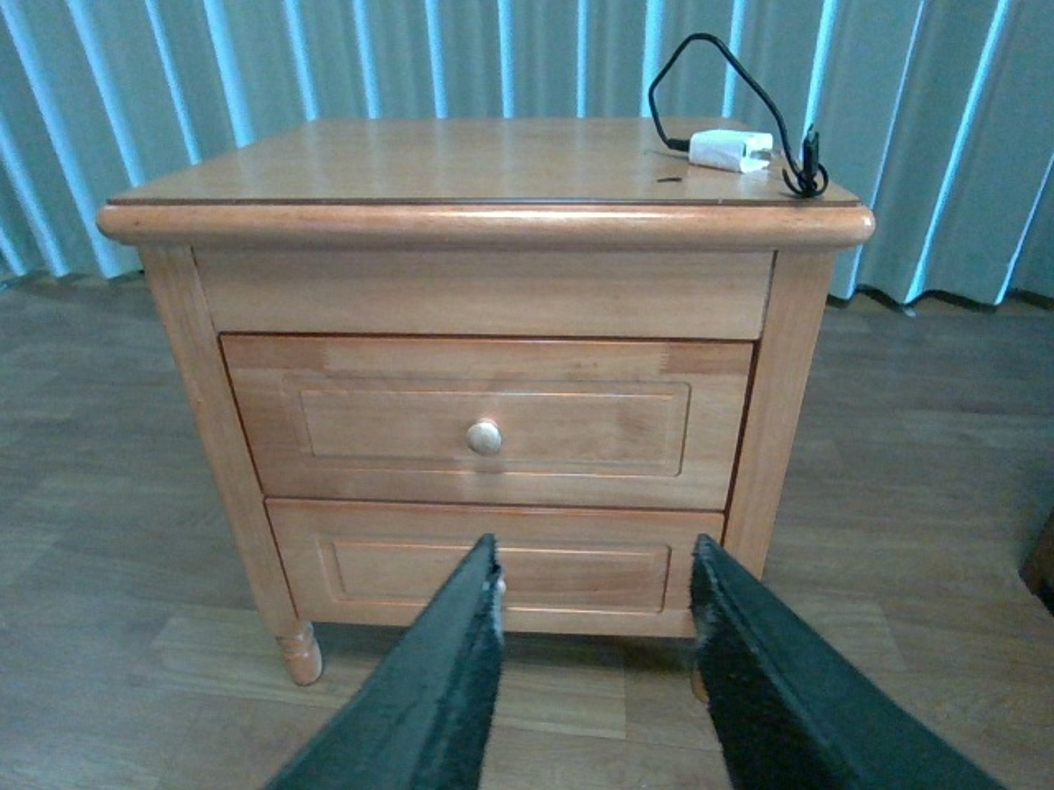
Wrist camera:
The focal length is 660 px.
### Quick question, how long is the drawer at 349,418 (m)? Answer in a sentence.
The span of the drawer at 349,418 along its longest direction is 0.366 meters.

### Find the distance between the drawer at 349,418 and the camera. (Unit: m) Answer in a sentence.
The drawer at 349,418 has a depth from the camera of 0.487 meters.

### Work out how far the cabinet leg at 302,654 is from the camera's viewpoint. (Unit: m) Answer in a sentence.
The z-distance from the camera to the cabinet leg at 302,654 is 0.644 meters.

